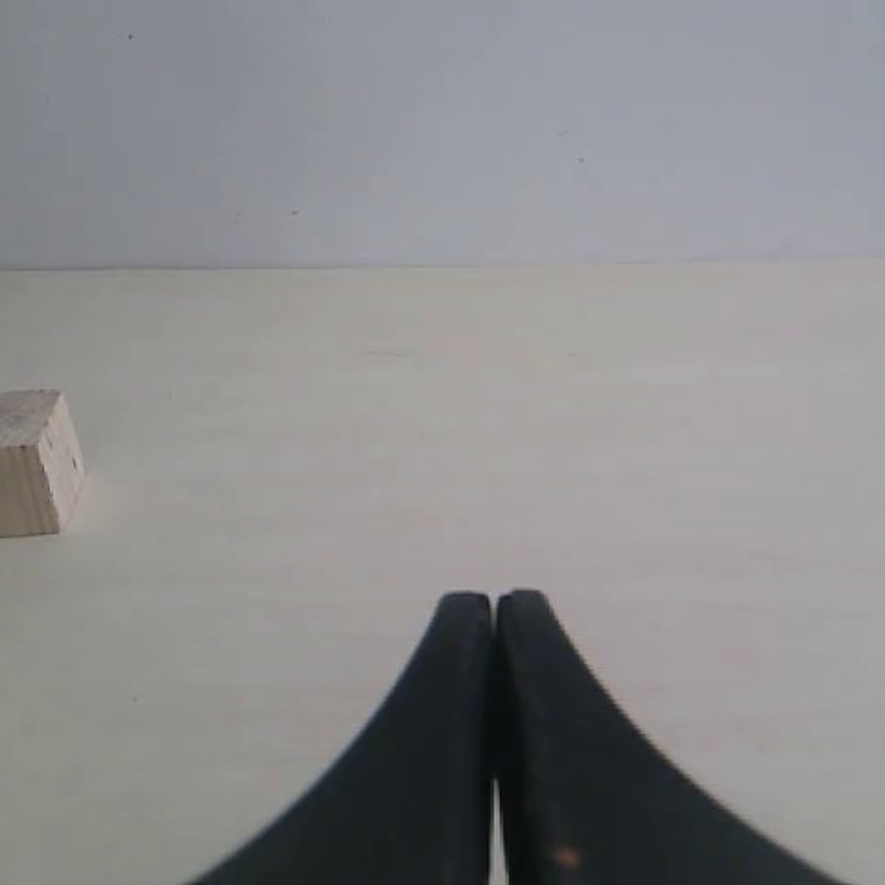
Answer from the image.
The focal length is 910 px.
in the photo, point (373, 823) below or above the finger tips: below
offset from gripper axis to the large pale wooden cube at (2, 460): left 20.8 centimeters, down 8.9 centimeters
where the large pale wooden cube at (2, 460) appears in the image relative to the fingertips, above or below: above
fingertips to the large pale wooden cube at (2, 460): 35.2 centimeters
